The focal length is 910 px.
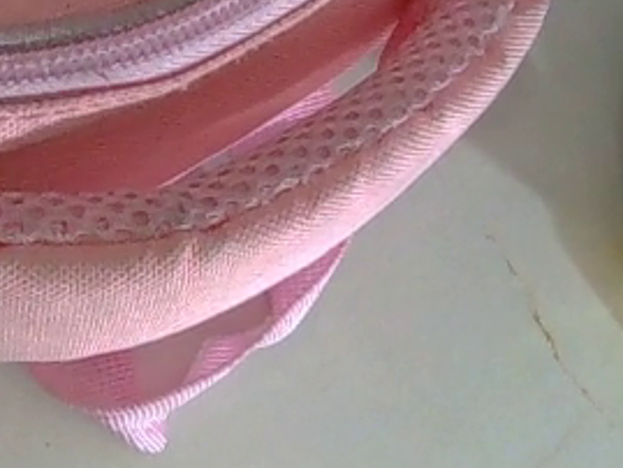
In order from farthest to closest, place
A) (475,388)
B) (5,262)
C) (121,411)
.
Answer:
(475,388) → (121,411) → (5,262)

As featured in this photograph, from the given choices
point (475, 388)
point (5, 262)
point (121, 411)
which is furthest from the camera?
point (475, 388)

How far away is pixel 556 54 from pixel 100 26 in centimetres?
17.6

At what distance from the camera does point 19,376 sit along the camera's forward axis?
170 millimetres

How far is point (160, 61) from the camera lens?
0.11 m

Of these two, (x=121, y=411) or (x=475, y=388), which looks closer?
(x=121, y=411)

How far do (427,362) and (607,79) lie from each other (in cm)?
10.2

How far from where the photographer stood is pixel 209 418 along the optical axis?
0.629 ft

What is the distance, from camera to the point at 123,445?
0.18m

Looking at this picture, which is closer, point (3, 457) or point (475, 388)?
point (3, 457)

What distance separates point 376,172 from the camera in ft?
0.43

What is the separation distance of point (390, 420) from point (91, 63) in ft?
0.44

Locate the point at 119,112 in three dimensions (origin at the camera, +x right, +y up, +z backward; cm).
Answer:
(-2.5, 1.6, -11.6)

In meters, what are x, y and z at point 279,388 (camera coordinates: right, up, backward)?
(-0.008, -0.032, -0.201)

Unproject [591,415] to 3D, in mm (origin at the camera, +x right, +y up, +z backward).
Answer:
(69, -45, -250)

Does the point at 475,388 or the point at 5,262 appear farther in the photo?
the point at 475,388

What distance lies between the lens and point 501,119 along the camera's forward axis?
0.24 meters

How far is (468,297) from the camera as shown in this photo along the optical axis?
23.2 cm

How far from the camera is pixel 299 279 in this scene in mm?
189

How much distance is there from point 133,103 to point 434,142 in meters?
0.05

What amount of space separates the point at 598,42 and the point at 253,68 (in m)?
0.17

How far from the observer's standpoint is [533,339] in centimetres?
24.2

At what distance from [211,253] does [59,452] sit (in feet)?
0.25
